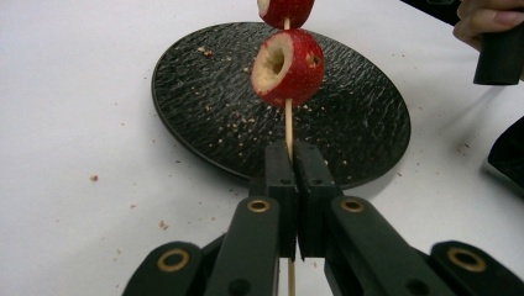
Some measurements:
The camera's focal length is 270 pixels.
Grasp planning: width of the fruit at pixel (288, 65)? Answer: 2.9 centimetres
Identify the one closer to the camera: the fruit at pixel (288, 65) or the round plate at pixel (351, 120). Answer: the fruit
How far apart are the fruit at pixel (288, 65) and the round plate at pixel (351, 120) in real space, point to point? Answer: 14.2 centimetres
